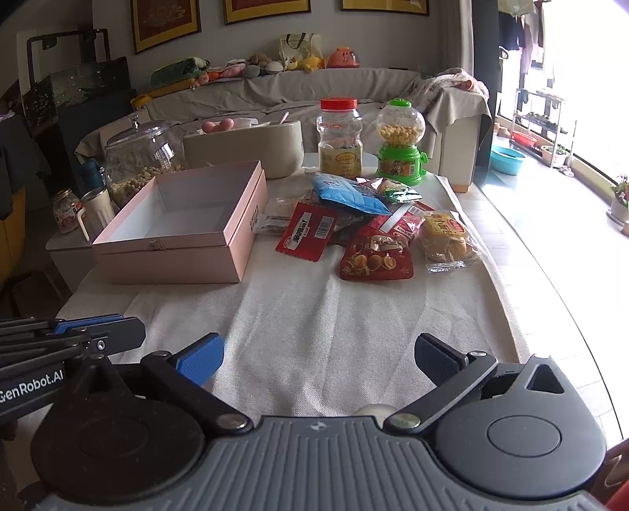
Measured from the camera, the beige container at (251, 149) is 49.0 centimeters away.
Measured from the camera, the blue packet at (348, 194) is 35.0 centimeters away.
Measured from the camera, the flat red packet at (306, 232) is 36.0 centimeters away.
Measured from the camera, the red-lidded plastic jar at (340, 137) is 46.9 centimeters away.
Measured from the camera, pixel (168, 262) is 30.1 centimeters away.
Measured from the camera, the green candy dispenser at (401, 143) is 45.3 centimeters away.
